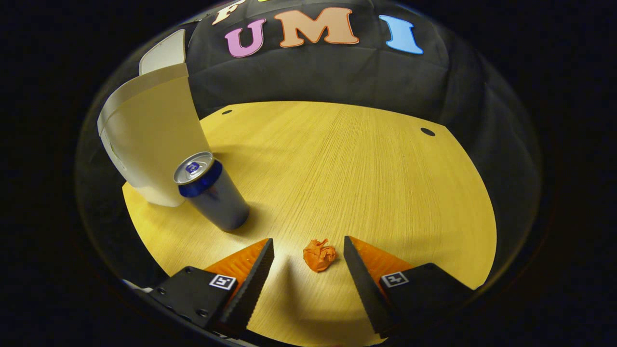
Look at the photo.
### Camera distance of the surface at (355, 173)?
Seen from the camera, the surface at (355, 173) lies at a depth of 0.255 metres.

### Work out whether the desk near (366, 168) or the pop can near (212, 193) is the more distant one.
Of the desk near (366, 168) and the pop can near (212, 193), the one farther from the camera is the desk.

### nearer the camera? the surface at (350, 186) or the surface at (360, 232)
Of the surface at (350, 186) and the surface at (360, 232), the one in front from the camera's view is the surface at (360, 232).

### Please compare the surface at (365, 129) and the surface at (278, 162) and say which is nearer to the camera.
Between the surface at (365, 129) and the surface at (278, 162), the one more in the foreground is the surface at (278, 162).

### How far does the surface at (412, 100) lie from the point of view of this shot?
The distance between the lens and the surface at (412, 100) is 0.433 metres.

### Estimate depth: the surface at (316, 121).
The range from the camera to the surface at (316, 121) is 0.423 metres.

